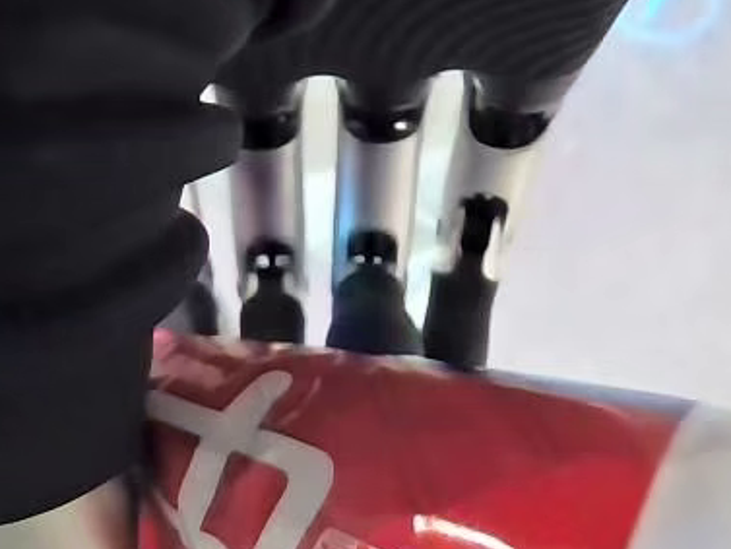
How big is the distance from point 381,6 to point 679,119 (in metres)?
0.367

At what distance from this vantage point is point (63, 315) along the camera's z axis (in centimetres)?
5.7

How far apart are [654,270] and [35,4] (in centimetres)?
43.1

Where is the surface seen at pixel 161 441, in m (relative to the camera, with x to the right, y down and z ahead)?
(-0.031, 0.025, 0.086)

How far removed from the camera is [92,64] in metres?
0.047

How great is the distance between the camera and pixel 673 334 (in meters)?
0.415

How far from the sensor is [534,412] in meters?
0.065

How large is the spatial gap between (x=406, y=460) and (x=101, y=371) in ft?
0.122

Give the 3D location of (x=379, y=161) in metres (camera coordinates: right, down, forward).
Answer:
(0.003, -0.023, 0.124)

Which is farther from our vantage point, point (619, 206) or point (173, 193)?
point (619, 206)

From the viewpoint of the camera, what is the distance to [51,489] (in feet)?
0.225

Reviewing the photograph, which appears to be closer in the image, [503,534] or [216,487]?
[503,534]

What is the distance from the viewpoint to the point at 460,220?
0.424ft

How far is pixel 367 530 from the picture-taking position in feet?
0.224

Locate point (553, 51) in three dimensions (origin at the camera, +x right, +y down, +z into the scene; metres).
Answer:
(0.028, -0.033, 0.093)

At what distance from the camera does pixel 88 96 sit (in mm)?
48

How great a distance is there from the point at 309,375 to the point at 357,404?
1.0 cm

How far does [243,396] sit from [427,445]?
31mm

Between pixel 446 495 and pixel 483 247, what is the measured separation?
73 mm

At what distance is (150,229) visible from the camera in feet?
0.202

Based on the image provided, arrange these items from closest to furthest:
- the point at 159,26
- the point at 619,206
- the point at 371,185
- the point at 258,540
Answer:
the point at 159,26 < the point at 258,540 < the point at 371,185 < the point at 619,206

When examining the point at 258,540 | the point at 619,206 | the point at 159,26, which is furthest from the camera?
the point at 619,206

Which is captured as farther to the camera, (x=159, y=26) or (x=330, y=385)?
(x=330, y=385)
